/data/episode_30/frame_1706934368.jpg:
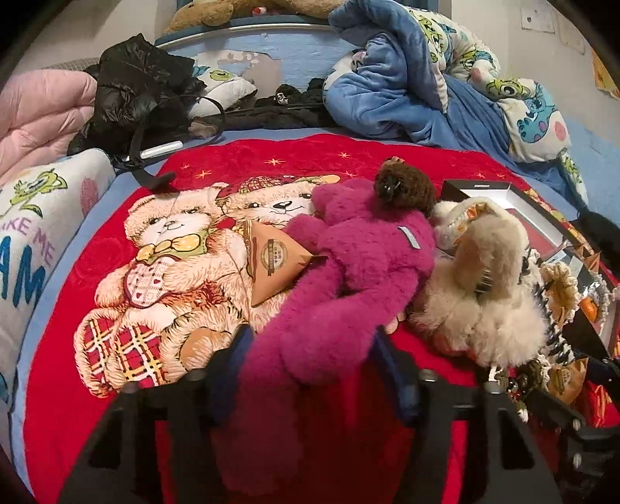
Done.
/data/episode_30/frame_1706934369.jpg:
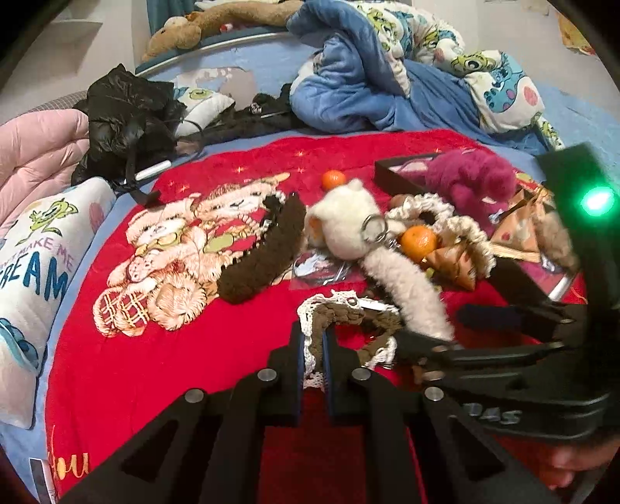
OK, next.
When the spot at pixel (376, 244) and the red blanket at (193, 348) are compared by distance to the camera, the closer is the red blanket at (193, 348).
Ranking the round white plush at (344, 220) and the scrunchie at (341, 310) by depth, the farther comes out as the round white plush.
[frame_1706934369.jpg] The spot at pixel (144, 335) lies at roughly 165 mm from the camera.
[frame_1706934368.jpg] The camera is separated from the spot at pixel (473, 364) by 118 mm.
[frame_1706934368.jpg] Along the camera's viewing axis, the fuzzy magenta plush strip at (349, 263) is 128 mm out.
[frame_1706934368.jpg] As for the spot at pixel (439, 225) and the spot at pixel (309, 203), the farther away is the spot at pixel (309, 203).
